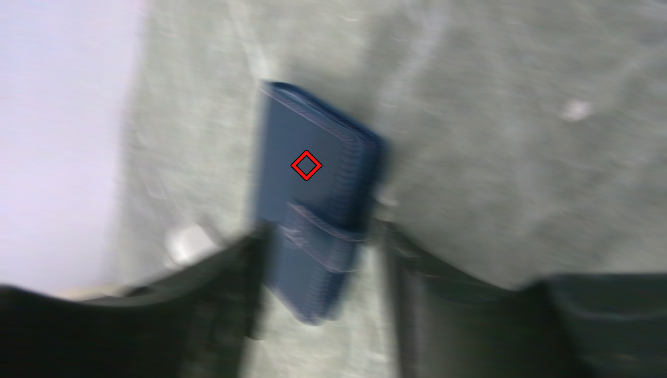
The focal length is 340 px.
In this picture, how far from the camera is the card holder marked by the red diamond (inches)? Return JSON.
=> {"estimate_in": 6.0}
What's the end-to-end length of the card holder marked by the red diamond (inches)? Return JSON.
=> {"estimate_in": 4.3}
